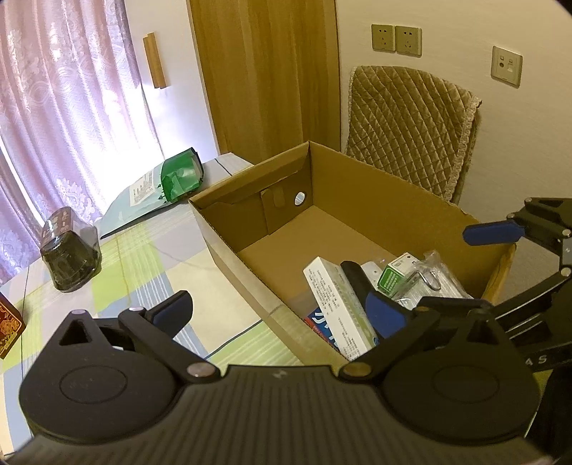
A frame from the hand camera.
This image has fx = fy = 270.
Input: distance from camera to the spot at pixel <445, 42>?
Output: Maybe 0.471 meters.
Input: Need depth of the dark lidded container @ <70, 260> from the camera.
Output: That's 0.374 meters.
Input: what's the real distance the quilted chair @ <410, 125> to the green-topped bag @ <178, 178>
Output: It comes to 0.624 meters.
